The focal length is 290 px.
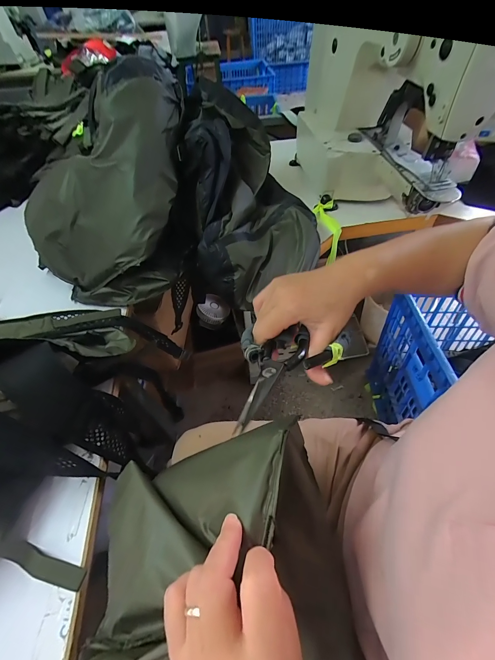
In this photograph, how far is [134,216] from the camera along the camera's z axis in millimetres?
506

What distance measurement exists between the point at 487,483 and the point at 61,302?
0.700 meters

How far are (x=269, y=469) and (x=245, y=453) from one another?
1.08 inches

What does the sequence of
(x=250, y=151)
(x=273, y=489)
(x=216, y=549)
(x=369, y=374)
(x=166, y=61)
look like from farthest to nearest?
(x=166, y=61) > (x=369, y=374) > (x=250, y=151) > (x=273, y=489) > (x=216, y=549)

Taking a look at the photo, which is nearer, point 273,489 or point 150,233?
point 273,489

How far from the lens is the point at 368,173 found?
0.645m

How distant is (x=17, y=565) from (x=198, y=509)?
289 millimetres

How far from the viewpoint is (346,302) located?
29.9 cm

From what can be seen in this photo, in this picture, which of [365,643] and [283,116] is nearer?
[365,643]

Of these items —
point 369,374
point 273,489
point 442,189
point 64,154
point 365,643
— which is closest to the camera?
point 273,489

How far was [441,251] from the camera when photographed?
1.060 ft

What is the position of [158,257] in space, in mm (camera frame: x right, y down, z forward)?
(-184, -151, 595)

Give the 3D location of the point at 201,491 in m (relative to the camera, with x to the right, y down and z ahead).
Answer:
(-0.039, 0.136, 0.243)

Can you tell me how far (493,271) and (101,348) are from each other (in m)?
0.568

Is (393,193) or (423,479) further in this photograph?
(393,193)

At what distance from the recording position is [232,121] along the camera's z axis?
1.891ft

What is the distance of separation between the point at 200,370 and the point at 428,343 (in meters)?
0.772

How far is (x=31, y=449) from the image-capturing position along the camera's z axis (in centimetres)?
34.1

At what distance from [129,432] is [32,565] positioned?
0.184 m

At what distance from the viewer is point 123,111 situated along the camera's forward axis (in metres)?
0.490

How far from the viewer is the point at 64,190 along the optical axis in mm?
495

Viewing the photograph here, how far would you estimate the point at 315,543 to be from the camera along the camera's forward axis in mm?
288

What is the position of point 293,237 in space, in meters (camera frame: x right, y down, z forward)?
(0.094, -0.189, 0.587)
